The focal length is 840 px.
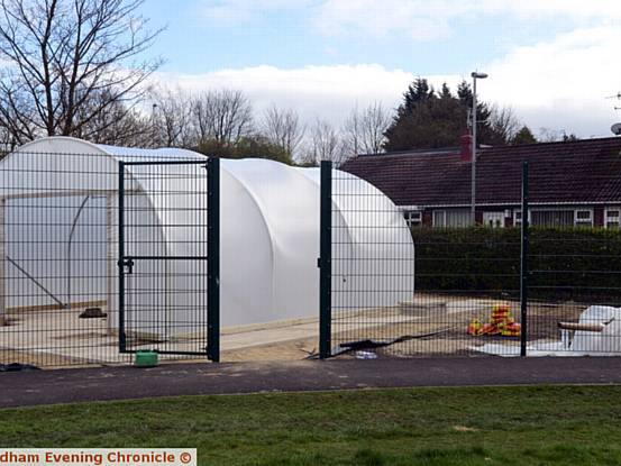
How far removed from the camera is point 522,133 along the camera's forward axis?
54156 mm

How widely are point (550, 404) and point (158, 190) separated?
8.09m

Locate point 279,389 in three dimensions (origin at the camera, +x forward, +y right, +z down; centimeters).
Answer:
(884, -33, 164)

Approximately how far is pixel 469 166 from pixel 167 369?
2566 cm

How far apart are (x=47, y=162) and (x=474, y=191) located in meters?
17.3

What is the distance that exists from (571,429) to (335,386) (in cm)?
273

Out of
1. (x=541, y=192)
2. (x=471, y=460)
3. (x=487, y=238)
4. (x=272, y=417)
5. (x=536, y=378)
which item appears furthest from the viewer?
(x=541, y=192)

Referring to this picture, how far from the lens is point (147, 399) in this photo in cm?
825

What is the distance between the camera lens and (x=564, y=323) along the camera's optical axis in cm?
1208

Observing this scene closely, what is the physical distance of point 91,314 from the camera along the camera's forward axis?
16.5 m

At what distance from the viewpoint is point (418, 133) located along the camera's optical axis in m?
55.3

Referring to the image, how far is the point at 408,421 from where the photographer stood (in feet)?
23.9

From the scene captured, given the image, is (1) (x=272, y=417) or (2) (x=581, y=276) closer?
(1) (x=272, y=417)

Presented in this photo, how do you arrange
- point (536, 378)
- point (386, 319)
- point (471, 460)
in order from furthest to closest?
1. point (386, 319)
2. point (536, 378)
3. point (471, 460)

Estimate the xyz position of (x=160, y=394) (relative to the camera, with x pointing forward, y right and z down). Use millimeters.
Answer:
(8514, -1522, 1636)

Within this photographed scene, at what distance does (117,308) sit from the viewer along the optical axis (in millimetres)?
14243

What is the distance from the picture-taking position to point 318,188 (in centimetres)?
1767

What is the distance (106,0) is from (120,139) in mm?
4757

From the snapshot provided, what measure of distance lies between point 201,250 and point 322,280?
3896 mm

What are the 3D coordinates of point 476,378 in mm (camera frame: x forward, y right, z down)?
(9365, 1859, 1633)

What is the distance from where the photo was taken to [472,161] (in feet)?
103

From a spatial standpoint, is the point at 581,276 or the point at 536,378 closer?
the point at 536,378

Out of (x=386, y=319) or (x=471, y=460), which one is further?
(x=386, y=319)
